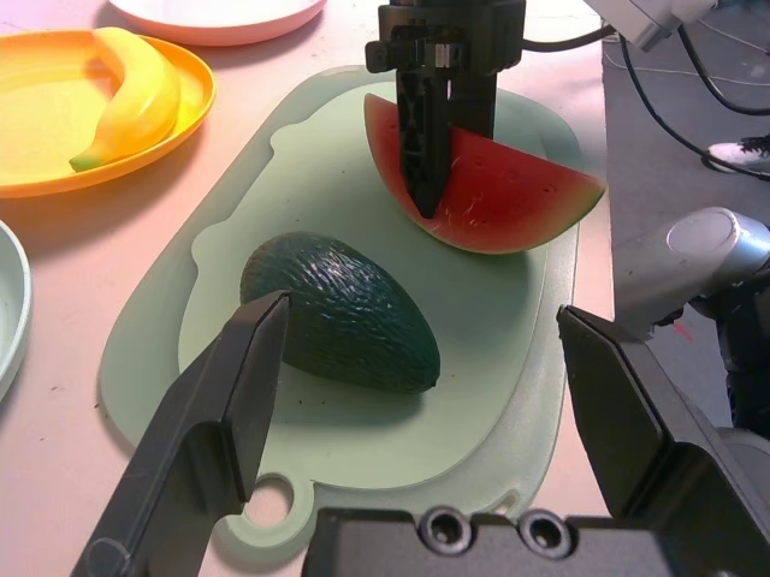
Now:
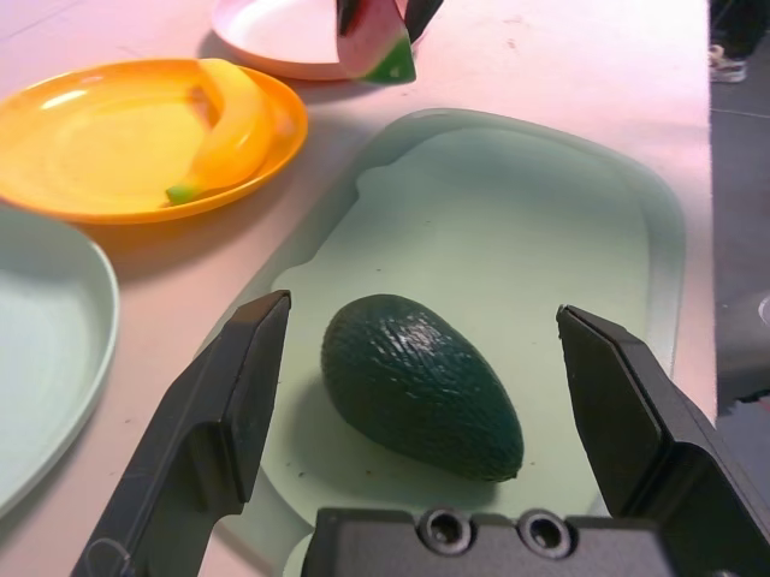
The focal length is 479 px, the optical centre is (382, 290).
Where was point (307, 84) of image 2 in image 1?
[213, 50]
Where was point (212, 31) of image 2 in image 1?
[107, 3]
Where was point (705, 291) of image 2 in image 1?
[602, 212]
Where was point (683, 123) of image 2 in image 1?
[579, 65]
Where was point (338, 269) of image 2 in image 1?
[258, 224]
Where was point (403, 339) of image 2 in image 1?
[314, 266]
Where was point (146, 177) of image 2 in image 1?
[47, 151]
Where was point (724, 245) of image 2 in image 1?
[643, 194]
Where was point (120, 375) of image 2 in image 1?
[41, 346]
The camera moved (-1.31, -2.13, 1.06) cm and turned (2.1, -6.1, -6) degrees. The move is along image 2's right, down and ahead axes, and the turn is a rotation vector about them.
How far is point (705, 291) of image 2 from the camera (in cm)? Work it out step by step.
In image 1: (602, 212)
Lens distortion: small
Without the rotation = (602, 212) rotated by (-2.1, 6.1, 6) degrees = (672, 253)
Shift in y = 253 - 291 = -38 px
Pixels from centre = 253 - 290 = -37 px
Depth = (focal length × move down - pixels from centre × move ahead) / shift = (479 × (-2.13) - (-37) × 1.06) / (-38) = (-1020.27 - (-39.22)) / (-38) = -981.05 / (-38) = 25.8 cm
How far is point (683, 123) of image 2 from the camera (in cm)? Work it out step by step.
In image 1: (579, 65)
Lens distortion: small
Without the rotation = (579, 65) rotated by (-2.1, 6.1, 6) degrees = (661, 100)
Shift in y = 100 - 123 = -23 px
Pixels from centre = 100 - 290 = -190 px
Depth = (focal length × move down - pixels from centre × move ahead) / shift = (479 × (-2.13) - (-190) × 1.06) / (-23) = (-1020.27 - (-201.4)) / (-23) = -818.87 / (-23) = 35.6 cm
